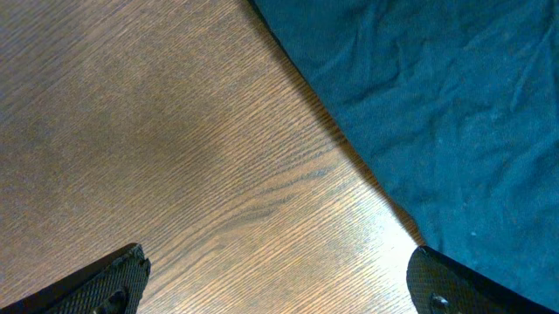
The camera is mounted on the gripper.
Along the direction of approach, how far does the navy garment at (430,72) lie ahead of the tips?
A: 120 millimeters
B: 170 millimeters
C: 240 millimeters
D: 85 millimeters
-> A: 120 millimeters
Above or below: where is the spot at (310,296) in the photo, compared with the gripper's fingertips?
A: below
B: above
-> A: below
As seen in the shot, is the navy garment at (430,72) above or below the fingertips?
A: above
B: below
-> A: above
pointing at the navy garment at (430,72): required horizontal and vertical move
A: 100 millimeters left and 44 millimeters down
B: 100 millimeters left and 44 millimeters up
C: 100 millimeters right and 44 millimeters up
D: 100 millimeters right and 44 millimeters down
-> C: 100 millimeters right and 44 millimeters up
